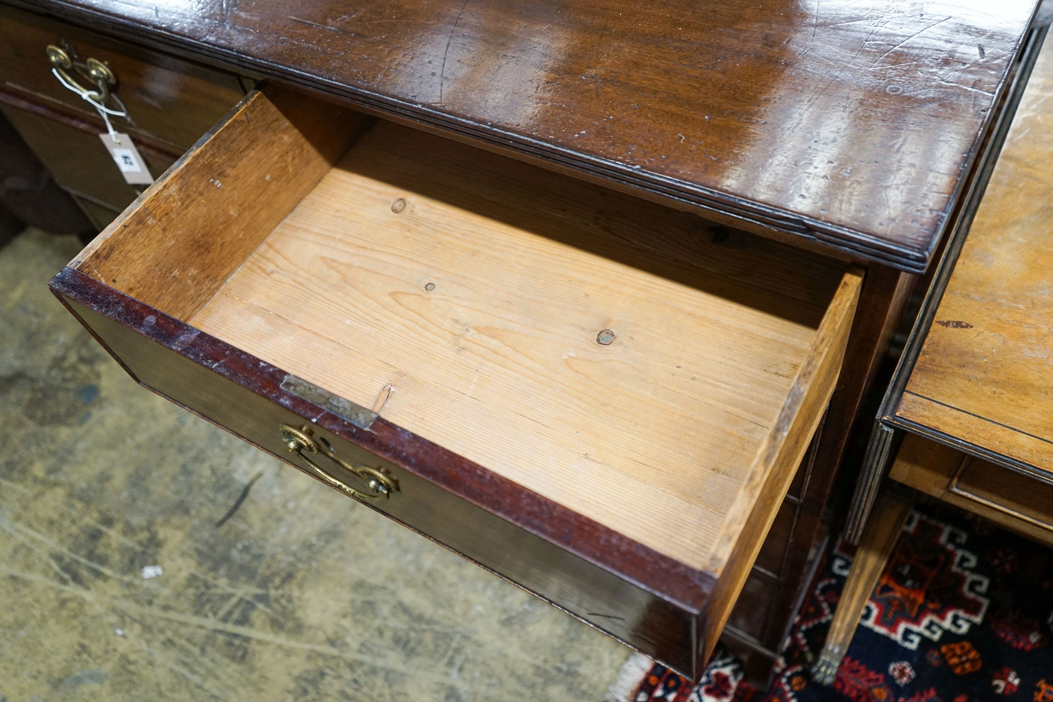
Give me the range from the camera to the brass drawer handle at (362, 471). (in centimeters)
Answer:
Around 74.3cm
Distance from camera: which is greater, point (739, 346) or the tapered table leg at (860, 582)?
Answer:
The tapered table leg at (860, 582)
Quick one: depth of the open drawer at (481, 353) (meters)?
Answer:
Around 0.850m
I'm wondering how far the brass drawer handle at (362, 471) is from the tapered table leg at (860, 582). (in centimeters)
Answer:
Around 63.4cm
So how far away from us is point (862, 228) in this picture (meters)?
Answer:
Around 0.679m
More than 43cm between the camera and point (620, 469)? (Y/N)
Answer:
Y
